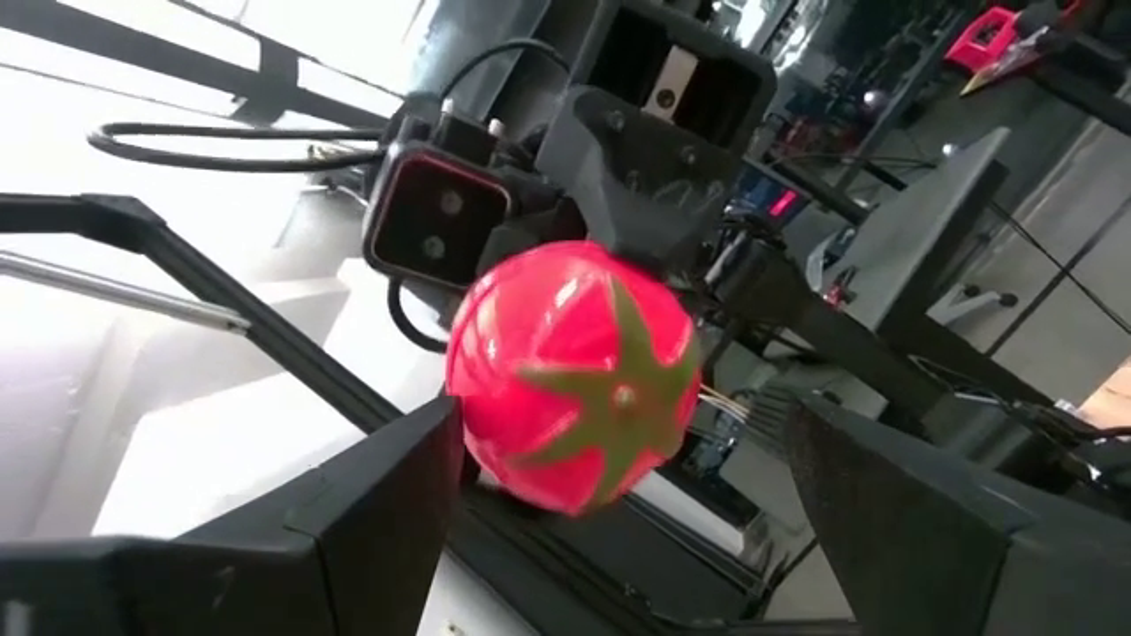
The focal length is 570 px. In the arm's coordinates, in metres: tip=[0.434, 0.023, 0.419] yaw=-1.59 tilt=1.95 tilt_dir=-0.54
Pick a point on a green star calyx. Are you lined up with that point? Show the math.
Green star calyx: pixel (608, 393)
Spot straight below the gripper: (635, 419)
Gap right in the image ≈ -0.001 m
Gap up in the image ≈ -0.009 m (measured parallel to the ground, though from here the point appears above the landing spot)
Image right, in the arm's axes = (cos(yaw), sin(yaw)) = (cos(-1.59), sin(-1.59)) = (-0.019, -1.000)
Image up, in the arm's axes = (-sin(yaw), cos(yaw)) = (1.000, -0.019)
Move = gap right × image right + gap up × image up = -0.001 × (-0.019, -1.000) + (-0.009) × (1.000, -0.019) = (-0.009, 0.001) m
Goal = tip + move = (0.434, 0.023) + (-0.009, 0.001) = (0.425, 0.024) m
Distance to move = √((-0.009)² + 0.001²) = 0.009 m
Lined up (within 0.02 m)? 0.009 < 0.02, so yes
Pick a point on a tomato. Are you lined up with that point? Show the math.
Tomato: pixel (569, 375)
Spot straight below the gripper: (635, 419)
Gap right in the image ≈ -0.003 m
Gap up in the image ≈ -0.011 m (measured parallel to the ground, though from here the point appears above the landing spot)
Image right, in the arm's axes = (cos(yaw), sin(yaw)) = (cos(-1.59), sin(-1.59)) = (-0.019, -1.000)
Image up, in the arm's axes = (-sin(yaw), cos(yaw)) = (1.000, -0.019)
Move = gap right × image right + gap up × image up = -0.003 × (-0.019, -1.000) + (-0.011) × (1.000, -0.019) = (-0.011, 0.003) m
Goal = tip + move = (0.434, 0.023) + (-0.011, 0.003) = (0.423, 0.026) m
Distance to move = √((-0.011)² + 0.003²) = 0.011 m
Lined up (within 0.02 m)? 0.011 < 0.02, so yes
